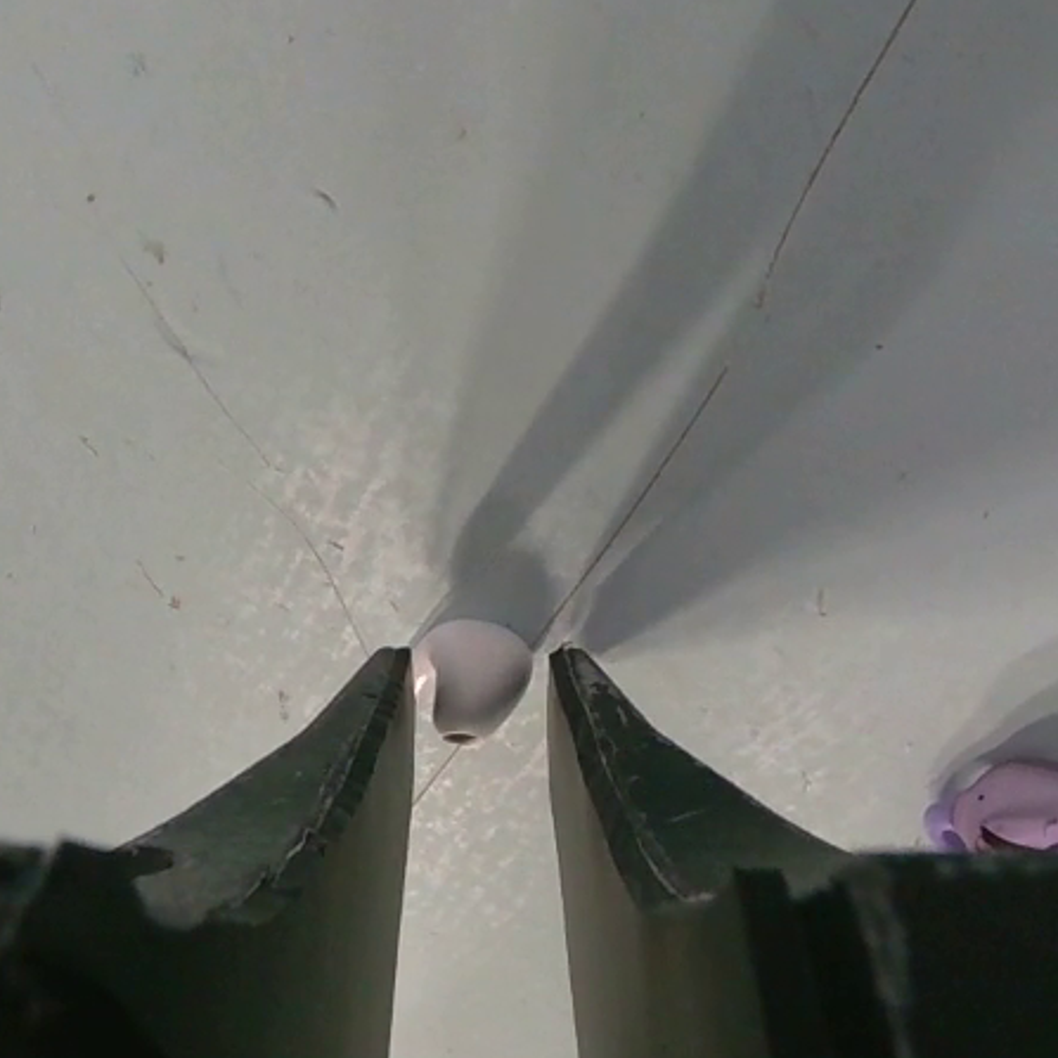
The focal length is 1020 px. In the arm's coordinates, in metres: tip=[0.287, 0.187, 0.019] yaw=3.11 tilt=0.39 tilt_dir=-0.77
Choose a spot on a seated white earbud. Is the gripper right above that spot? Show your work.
Seated white earbud: pixel (472, 656)
Spot straight below the gripper: (483, 658)
Gap right in the picture ≈ -0.002 m
Gap up in the picture ≈ 0.000 m
Picture right, in the arm's axes = (cos(yaw), sin(yaw)) = (cos(3.11), sin(3.11)) = (-1.000, 0.032)
Picture up, in the arm's axes = (-sin(yaw), cos(yaw)) = (-0.032, -1.000)
Move = gap right × picture right + gap up × picture up = -0.002 × (-1.000, 0.032) + 0.000 × (-0.032, -1.000) = (0.002, 0.000) m
New position = tip + move = (0.287, 0.187) + (0.002, 0.000) = (0.289, 0.187) m
Distance to move = √(0.002² + 0.000²) = 0.002 m
Lined up (within 0.02 m)? 0.002 < 0.02, so yes
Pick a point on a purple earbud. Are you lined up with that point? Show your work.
Purple earbud: pixel (1030, 805)
Spot straight below the gripper: (483, 658)
Gap right in the picture ≈ 0.077 m
Gap up in the picture ≈ -0.007 m
Picture right, in the arm's axes = (cos(yaw), sin(yaw)) = (cos(3.11), sin(3.11)) = (-1.000, 0.032)
Picture up, in the arm's axes = (-sin(yaw), cos(yaw)) = (-0.032, -1.000)
Move = gap right × picture right + gap up × picture up = 0.077 × (-1.000, 0.032) + (-0.007) × (-0.032, -1.000) = (-0.077, 0.009) m
New position = tip + move = (0.287, 0.187) + (-0.077, 0.009) = (0.210, 0.196) m
Distance to move = √((-0.077)² + 0.009²) = 0.078 m
Lined up (within 0.02 m)? 0.078 ≥ 0.02, so no
